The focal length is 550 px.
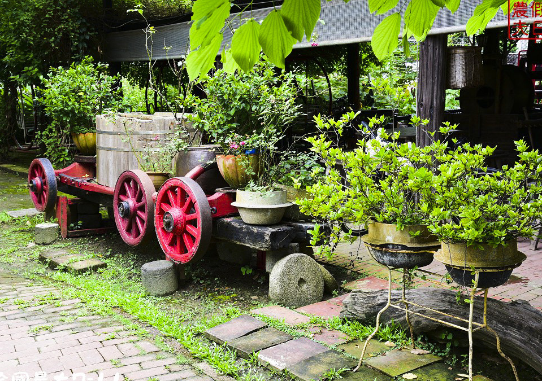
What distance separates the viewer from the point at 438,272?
5708 mm

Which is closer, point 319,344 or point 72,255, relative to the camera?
point 319,344

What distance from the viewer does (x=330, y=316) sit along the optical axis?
4.59 m

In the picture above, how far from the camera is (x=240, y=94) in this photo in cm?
535

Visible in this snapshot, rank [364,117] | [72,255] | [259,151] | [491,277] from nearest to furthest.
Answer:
1. [491,277]
2. [259,151]
3. [72,255]
4. [364,117]

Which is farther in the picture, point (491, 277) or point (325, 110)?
point (325, 110)

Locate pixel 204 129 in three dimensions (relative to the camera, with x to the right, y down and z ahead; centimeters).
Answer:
(-65, -60, 546)

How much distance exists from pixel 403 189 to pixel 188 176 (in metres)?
2.60

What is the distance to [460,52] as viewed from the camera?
589 centimetres

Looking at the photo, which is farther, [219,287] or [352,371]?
[219,287]

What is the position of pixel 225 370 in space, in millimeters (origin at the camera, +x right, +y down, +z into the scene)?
(-305, 1215, 3711)

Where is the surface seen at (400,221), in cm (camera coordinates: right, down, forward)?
(81, 19, 344)

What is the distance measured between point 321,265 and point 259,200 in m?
1.33

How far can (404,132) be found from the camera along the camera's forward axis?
1052cm

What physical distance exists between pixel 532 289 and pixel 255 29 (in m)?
4.51

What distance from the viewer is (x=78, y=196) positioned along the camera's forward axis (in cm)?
767

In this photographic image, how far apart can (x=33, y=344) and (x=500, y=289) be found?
409 centimetres

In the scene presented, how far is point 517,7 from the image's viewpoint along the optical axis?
190 inches

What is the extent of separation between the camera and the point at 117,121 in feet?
20.6

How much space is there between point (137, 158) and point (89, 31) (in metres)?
7.02

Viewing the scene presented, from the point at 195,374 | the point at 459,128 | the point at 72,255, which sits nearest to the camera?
the point at 195,374

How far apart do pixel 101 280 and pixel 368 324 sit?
3009 mm

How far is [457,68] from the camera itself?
19.4ft
